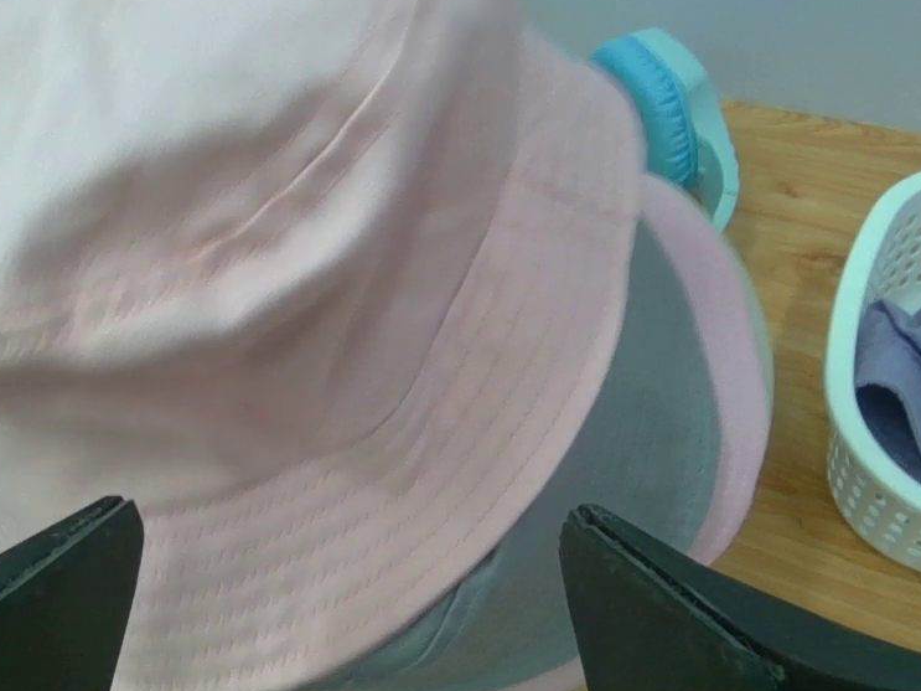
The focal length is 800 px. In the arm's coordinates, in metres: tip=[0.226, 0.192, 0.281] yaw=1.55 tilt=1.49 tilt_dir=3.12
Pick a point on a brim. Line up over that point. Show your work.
Brim: at (310, 540)
Going straight down, the gripper lands at: (371, 615)
Error right in the image ≈ -0.014 m
Error up in the image ≈ 0.017 m
Image right, in the arm's axes = (cos(yaw), sin(yaw)) = (cos(1.55), sin(1.55)) = (0.021, 1.000)
Image up, in the arm's axes = (-sin(yaw), cos(yaw)) = (-1.000, 0.021)
Move = error right · image right + error up · image up = -0.014 · (0.021, 1.000) + 0.017 · (-1.000, 0.021) = (-0.017, -0.014) m
Target = tip + move = (0.226, 0.192) + (-0.017, -0.014) = (0.209, 0.178) m
Distance to move = √((-0.017)² + (-0.014)²) = 0.022 m
Lined up to begin with (within 0.02 m)? 0.022 ≥ 0.02, so no
